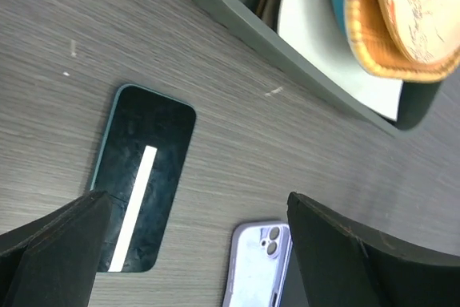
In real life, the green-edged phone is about 5.7 inches long.
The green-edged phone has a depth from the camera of 9.8 inches.
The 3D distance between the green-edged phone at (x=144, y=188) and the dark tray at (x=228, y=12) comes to 5.6 inches.
